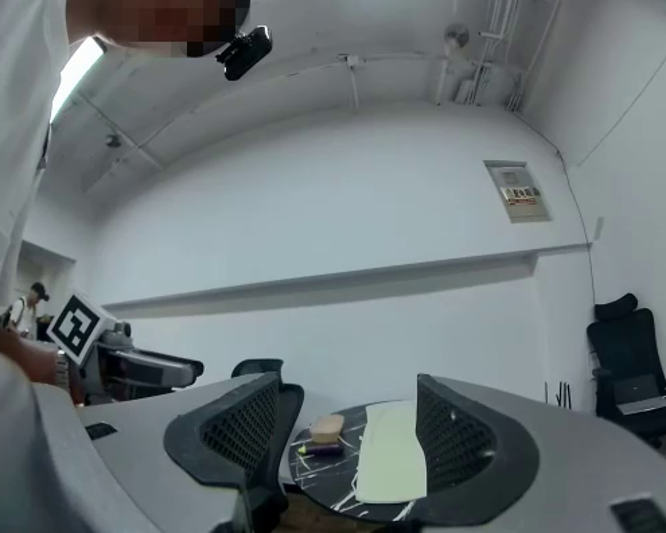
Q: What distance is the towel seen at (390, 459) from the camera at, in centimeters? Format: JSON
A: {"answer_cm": 45.7}
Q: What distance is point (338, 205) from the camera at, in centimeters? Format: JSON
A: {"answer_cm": 135.3}
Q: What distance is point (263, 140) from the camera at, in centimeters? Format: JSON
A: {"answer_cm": 174.8}
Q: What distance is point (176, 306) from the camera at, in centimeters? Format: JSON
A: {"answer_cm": 152.0}
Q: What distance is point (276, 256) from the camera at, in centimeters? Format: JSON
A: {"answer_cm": 131.5}
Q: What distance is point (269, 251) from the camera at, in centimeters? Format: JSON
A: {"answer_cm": 133.6}
